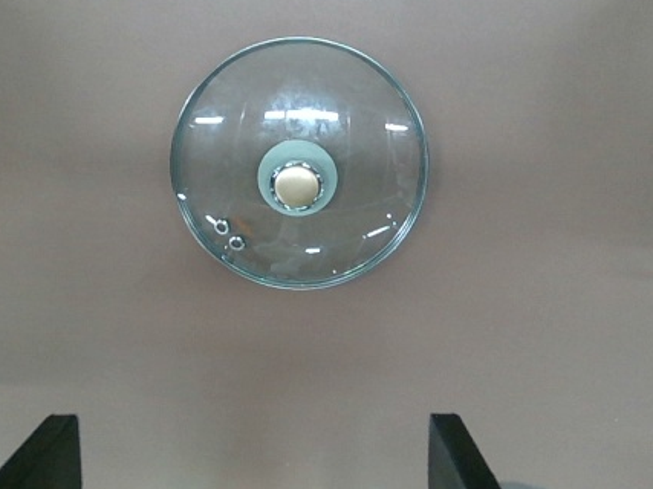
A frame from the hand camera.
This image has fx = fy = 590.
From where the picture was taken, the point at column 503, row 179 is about 0.558m away.
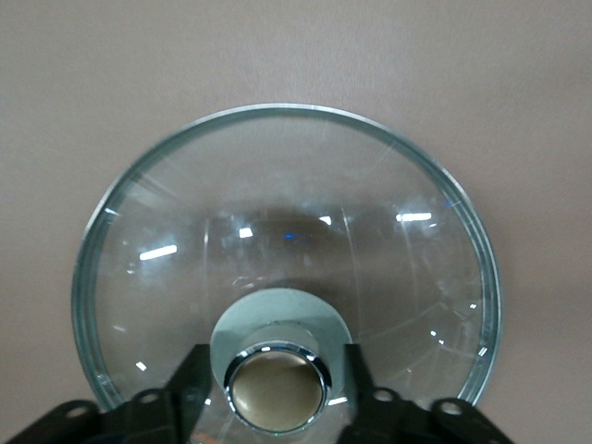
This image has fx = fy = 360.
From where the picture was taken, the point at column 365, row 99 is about 0.185m away.
